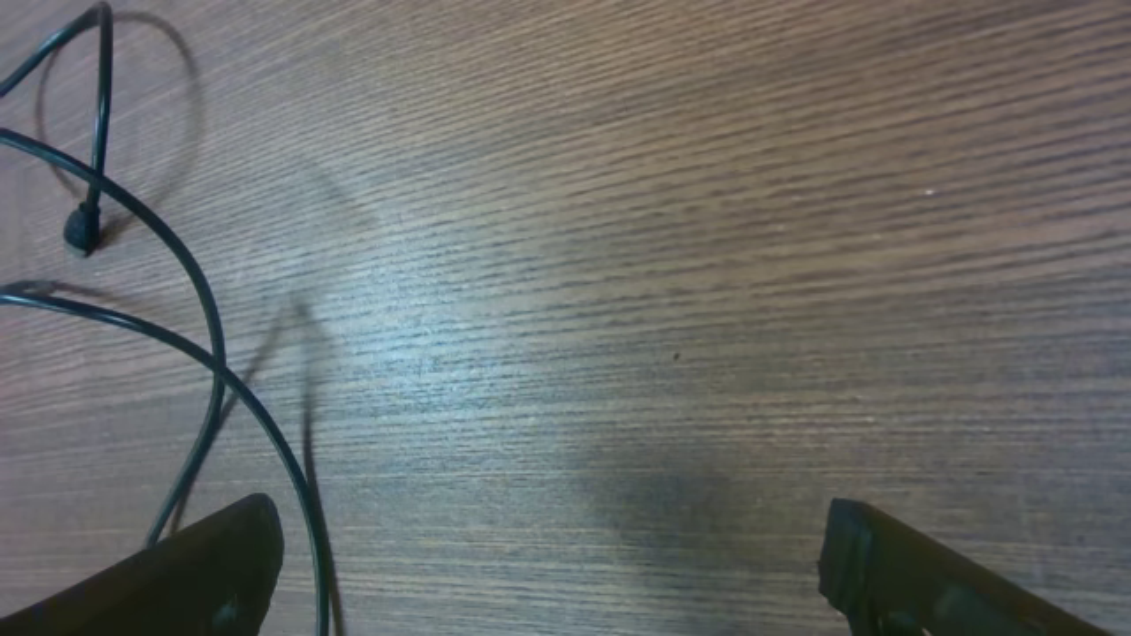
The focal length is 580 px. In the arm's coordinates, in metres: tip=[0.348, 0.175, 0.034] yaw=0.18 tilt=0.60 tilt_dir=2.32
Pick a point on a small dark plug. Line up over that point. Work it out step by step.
Small dark plug: at (80, 230)
Spot straight below the gripper: (625, 475)
Offset right in the picture ≈ -0.209 m
Offset up in the picture ≈ 0.075 m
Picture right, in the arm's axes = (cos(yaw), sin(yaw)) = (cos(0.18), sin(0.18)) = (0.984, 0.179)
Picture up, in the arm's axes = (-sin(yaw), cos(yaw)) = (-0.179, 0.984)
Move = offset right * picture right + offset up * picture up = -0.209 * (0.984, 0.179) + 0.075 * (-0.179, 0.984) = (-0.219, 0.036) m
New position = tip + move = (0.348, 0.175) + (-0.219, 0.036) = (0.129, 0.211) m
Distance to move = sqrt((-0.219)^2 + 0.036^2) = 0.222 m
Already lined up (within 0.02 m)? 0.222 >= 0.02, so no
